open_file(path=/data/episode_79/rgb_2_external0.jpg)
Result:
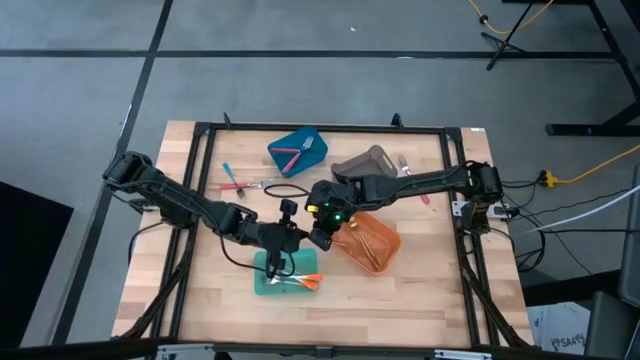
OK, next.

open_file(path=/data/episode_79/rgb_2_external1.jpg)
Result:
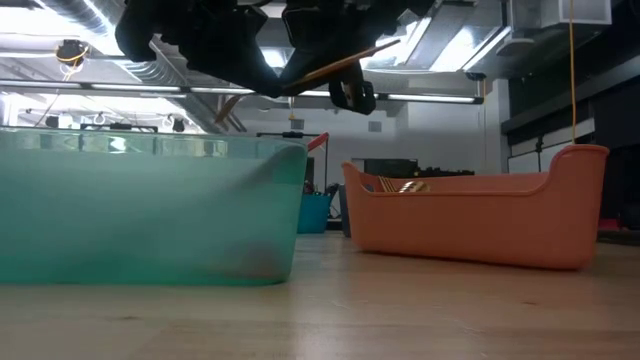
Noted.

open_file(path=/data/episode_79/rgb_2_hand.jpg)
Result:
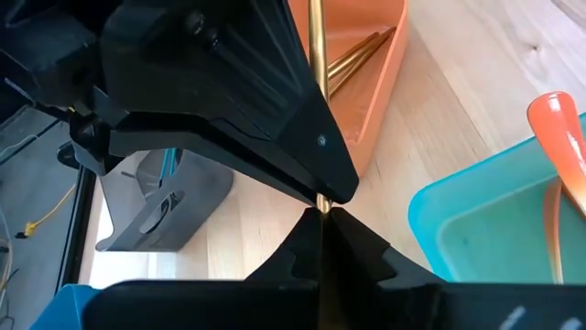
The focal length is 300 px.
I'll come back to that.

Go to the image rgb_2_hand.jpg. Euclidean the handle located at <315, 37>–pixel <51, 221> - 3039 millimetres
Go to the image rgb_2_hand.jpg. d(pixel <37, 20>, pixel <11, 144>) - 4697 millimetres
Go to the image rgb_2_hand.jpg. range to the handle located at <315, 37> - 93 millimetres
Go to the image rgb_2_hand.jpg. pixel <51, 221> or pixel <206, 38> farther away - pixel <51, 221>
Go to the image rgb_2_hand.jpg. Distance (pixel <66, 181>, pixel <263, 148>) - 3082 millimetres
